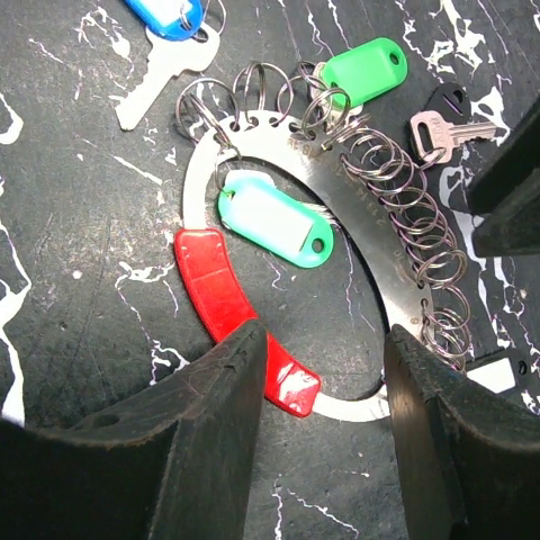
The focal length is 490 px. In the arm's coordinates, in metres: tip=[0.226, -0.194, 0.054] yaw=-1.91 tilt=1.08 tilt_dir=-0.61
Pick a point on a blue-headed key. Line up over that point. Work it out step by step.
Blue-headed key: pixel (169, 23)
Going straight down, the gripper lands at: (276, 334)
Offset right in the picture ≈ -0.047 m
Offset up in the picture ≈ 0.111 m
Picture right, in the arm's axes = (cos(yaw), sin(yaw)) = (cos(-1.91), sin(-1.91)) = (-0.333, -0.943)
Picture up, in the arm's axes = (-sin(yaw), cos(yaw)) = (0.943, -0.333)
Move = offset right × picture right + offset up × picture up = -0.047 × (-0.333, -0.943) + 0.111 × (0.943, -0.333) = (0.120, 0.007) m
Target = tip + move = (0.226, -0.194) + (0.120, 0.007) = (0.346, -0.187) m
Length of the move = √(0.120² + 0.007²) = 0.120 m
Lined up already (within 0.02 m)? 0.120 ≥ 0.02, so no
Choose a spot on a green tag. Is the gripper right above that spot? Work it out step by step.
Green tag: pixel (261, 214)
Going straight down, the gripper lands at: (276, 334)
Offset right in the picture ≈ -0.009 m
Offset up in the picture ≈ 0.044 m
Picture right, in the arm's axes = (cos(yaw), sin(yaw)) = (cos(-1.91), sin(-1.91)) = (-0.333, -0.943)
Picture up, in the arm's axes = (-sin(yaw), cos(yaw)) = (0.943, -0.333)
Move = offset right × picture right + offset up × picture up = -0.009 × (-0.333, -0.943) + 0.044 × (0.943, -0.333) = (0.044, -0.006) m
Target = tip + move = (0.226, -0.194) + (0.044, -0.006) = (0.270, -0.200) m
Length of the move = √(0.044² + (-0.006)²) = 0.044 m
Lined up (within 0.02 m)? 0.044 ≥ 0.02, so no
